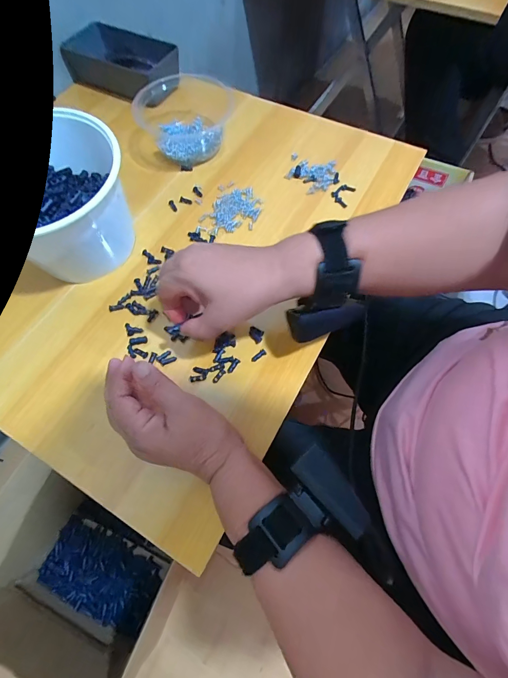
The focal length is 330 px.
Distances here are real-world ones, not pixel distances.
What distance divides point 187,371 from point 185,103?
0.43m

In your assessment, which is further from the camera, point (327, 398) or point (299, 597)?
point (327, 398)

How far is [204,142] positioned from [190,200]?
0.09 meters

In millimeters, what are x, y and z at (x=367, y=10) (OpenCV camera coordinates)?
(303, -880, 874)

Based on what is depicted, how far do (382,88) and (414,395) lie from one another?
54.40 inches

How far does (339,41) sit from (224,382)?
1254mm

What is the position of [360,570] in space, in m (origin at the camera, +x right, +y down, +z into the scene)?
(0.079, 0.172, 0.241)

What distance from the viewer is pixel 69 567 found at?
66.6cm

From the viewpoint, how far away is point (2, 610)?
1.739 ft

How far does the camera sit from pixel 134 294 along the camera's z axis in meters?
0.39

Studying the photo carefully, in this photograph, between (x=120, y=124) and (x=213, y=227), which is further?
(x=120, y=124)

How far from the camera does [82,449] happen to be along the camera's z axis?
0.31 meters

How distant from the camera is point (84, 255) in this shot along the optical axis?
0.36m

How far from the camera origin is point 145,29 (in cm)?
90.4

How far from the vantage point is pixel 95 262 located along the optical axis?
0.38 meters

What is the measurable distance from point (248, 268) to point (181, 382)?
0.15 m

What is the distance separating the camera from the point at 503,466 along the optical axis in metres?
0.21

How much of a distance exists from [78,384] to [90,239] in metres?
0.15

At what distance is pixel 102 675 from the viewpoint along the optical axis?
495mm

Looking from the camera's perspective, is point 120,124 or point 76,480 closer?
point 76,480

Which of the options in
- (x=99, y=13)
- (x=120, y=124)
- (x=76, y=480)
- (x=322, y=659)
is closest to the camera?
(x=322, y=659)

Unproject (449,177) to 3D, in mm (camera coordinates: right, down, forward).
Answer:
(569, -469, 951)

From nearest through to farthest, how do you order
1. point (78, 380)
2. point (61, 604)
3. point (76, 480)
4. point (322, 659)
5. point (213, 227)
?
1. point (322, 659)
2. point (76, 480)
3. point (78, 380)
4. point (213, 227)
5. point (61, 604)
